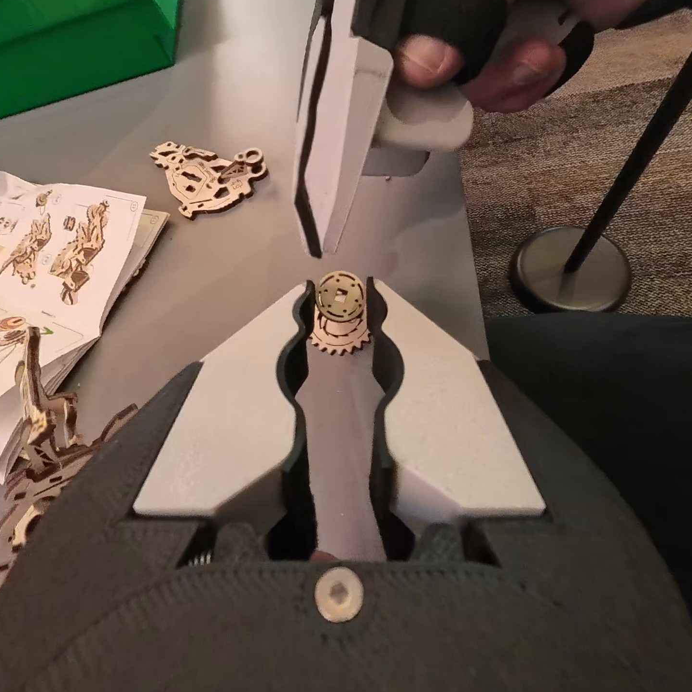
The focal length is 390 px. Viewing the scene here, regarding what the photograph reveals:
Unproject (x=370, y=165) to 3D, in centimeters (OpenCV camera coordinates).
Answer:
(1.1, -8.1, 16.8)

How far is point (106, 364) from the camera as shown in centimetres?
22.0

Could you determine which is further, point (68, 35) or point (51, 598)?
point (68, 35)

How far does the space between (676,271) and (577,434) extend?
90.2cm

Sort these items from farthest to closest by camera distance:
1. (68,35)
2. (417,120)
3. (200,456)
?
(68,35), (417,120), (200,456)

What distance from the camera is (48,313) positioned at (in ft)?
0.789

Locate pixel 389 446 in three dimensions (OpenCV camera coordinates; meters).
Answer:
(0.008, 0.018, 0.074)

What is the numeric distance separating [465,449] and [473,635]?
3.1 cm

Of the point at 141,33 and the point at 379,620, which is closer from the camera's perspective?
the point at 379,620

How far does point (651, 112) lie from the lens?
992mm

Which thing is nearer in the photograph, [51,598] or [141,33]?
[51,598]

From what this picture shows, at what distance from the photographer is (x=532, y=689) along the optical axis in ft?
0.145

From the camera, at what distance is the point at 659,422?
0.190 m

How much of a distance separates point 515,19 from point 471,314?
124mm

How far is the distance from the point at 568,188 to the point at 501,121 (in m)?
0.293

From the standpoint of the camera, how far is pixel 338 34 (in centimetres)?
12.2

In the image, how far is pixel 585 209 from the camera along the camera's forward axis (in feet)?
3.064

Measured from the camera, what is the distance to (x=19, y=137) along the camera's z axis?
32.1 centimetres

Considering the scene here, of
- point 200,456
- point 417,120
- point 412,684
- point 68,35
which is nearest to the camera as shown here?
point 412,684

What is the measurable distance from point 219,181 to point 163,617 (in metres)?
0.255

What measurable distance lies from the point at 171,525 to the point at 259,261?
7.16 inches

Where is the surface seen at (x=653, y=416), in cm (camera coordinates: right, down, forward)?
(14.9, 3.3, 19.3)

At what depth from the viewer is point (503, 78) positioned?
15.6 centimetres
